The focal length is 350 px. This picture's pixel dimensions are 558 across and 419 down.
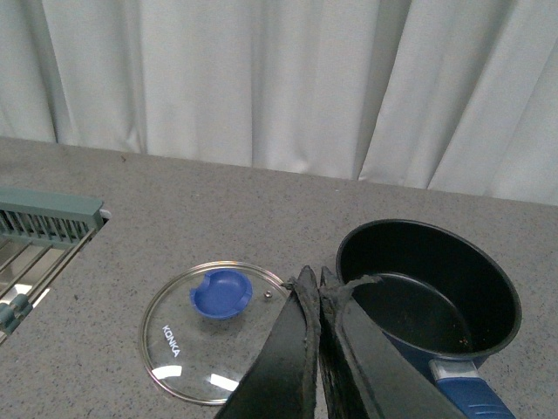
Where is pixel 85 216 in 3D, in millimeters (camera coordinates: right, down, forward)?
(-285, 3, 512)

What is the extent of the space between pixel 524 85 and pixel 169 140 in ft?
1.877

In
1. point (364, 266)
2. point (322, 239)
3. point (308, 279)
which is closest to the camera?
point (308, 279)

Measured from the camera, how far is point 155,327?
36.3 centimetres

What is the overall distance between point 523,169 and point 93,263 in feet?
2.230

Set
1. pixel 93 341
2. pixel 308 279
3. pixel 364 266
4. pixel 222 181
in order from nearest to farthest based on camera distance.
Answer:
pixel 308 279
pixel 93 341
pixel 364 266
pixel 222 181

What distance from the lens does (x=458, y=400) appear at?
244 mm

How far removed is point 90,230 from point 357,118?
1.471 feet

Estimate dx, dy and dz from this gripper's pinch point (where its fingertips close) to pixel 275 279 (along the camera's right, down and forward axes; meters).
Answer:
(-0.014, 0.060, 0.319)

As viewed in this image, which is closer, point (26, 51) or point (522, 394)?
point (522, 394)

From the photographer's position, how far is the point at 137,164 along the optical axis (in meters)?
0.630

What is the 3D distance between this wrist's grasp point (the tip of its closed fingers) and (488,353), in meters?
0.244

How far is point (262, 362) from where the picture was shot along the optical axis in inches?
2.55

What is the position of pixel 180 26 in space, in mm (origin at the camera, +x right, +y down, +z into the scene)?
(-146, -281, 515)

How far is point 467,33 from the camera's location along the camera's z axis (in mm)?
484

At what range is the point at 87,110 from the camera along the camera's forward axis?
0.618m

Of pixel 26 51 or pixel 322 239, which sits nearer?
pixel 322 239

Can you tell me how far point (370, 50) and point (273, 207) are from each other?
26.9cm

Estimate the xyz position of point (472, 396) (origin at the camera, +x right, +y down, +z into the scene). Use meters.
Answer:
(0.137, 0.129, 0.244)

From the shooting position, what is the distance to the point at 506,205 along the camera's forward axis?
60.1 centimetres

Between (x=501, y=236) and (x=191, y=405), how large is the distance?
1.625ft

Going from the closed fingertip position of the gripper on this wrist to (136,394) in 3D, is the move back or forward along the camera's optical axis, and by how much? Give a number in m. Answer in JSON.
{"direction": "forward", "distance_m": 0.207}

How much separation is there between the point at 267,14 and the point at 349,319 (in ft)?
1.751

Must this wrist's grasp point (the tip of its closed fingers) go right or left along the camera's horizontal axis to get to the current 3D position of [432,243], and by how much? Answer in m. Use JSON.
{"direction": "right", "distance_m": 0.165}

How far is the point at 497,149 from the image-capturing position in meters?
0.557

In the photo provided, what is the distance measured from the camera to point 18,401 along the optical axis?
300 mm

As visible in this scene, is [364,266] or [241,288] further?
[364,266]
